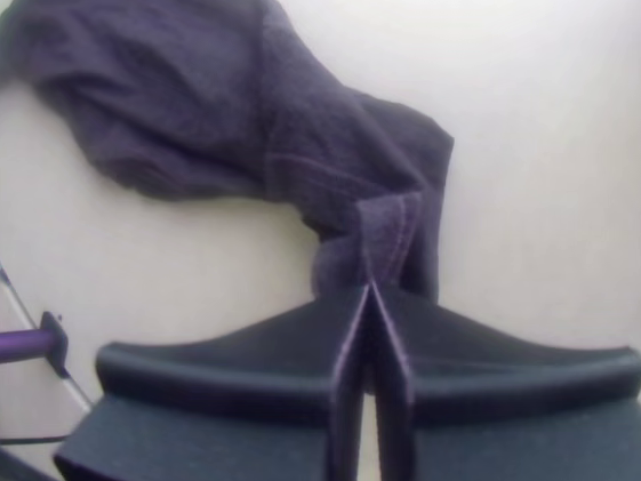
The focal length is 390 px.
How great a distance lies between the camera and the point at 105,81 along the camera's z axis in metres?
0.258

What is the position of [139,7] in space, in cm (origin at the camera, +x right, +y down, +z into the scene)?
(-15.9, -18.5, 26.1)

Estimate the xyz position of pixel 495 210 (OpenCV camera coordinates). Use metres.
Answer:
(0.094, -0.015, 0.197)

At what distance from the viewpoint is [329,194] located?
0.190 meters

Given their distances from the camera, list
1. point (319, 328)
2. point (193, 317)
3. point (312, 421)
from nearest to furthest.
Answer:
point (312, 421), point (319, 328), point (193, 317)

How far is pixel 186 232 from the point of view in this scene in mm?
262

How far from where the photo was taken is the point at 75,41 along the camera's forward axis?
275 mm

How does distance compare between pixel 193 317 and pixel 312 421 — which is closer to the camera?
pixel 312 421

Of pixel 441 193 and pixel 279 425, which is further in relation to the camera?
pixel 441 193

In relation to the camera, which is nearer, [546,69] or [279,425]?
[279,425]

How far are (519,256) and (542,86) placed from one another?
0.330ft

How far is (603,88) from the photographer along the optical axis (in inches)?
6.85

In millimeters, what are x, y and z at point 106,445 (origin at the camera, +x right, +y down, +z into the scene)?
(-25, 24, 35)

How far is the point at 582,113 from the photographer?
17.9cm

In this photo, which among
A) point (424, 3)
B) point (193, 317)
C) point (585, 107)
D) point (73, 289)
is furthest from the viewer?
point (73, 289)

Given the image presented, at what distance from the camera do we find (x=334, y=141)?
0.613 ft

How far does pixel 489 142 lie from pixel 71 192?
34.6 cm

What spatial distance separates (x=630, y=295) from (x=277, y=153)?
0.698 feet

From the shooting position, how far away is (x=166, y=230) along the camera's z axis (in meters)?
0.268

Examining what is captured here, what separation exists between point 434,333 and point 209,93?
0.214 meters

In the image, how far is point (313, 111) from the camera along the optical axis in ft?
0.616

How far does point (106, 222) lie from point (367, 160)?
8.99 inches

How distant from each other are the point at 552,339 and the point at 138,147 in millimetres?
286
